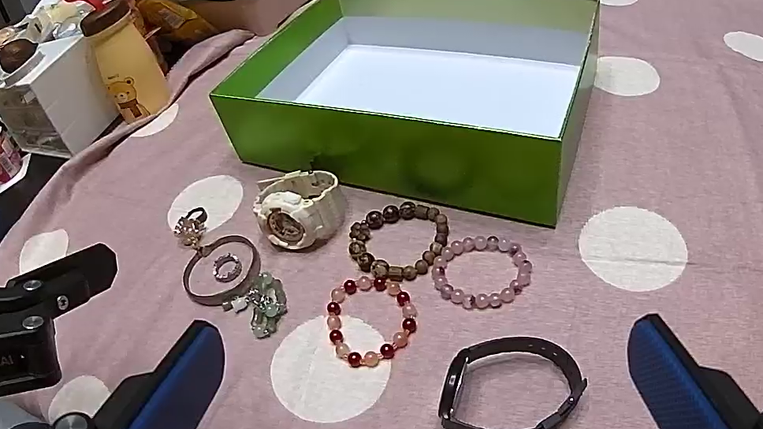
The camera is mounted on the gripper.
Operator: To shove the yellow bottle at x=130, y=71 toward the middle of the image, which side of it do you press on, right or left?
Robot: left
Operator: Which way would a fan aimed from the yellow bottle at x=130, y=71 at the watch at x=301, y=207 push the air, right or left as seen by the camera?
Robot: right
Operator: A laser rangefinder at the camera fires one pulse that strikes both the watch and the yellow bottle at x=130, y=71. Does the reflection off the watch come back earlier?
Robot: yes
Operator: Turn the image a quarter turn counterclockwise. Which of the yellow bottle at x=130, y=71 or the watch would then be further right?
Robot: the watch
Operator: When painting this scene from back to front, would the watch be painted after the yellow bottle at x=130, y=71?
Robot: yes
